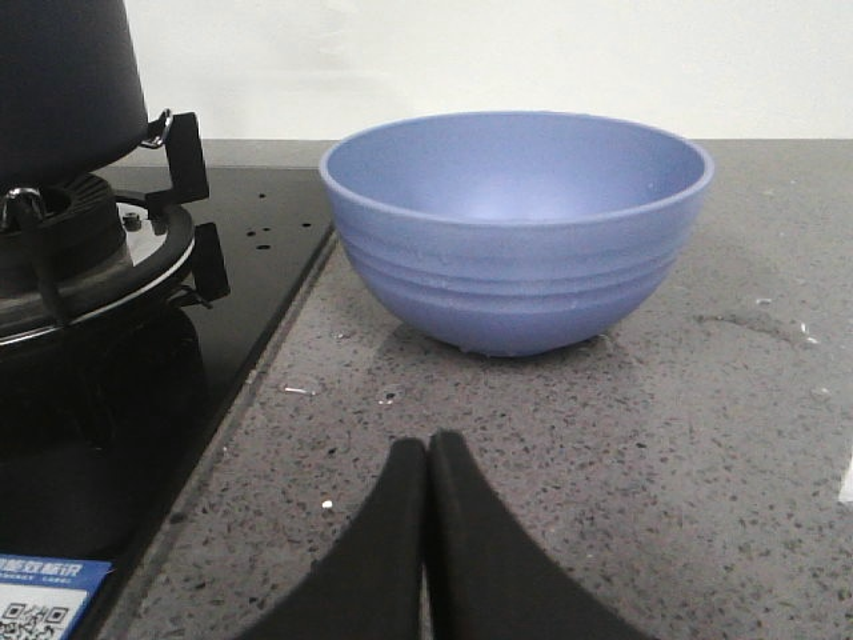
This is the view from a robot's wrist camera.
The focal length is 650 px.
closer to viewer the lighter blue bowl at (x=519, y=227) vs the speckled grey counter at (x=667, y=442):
the lighter blue bowl
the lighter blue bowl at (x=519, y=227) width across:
0.120 m
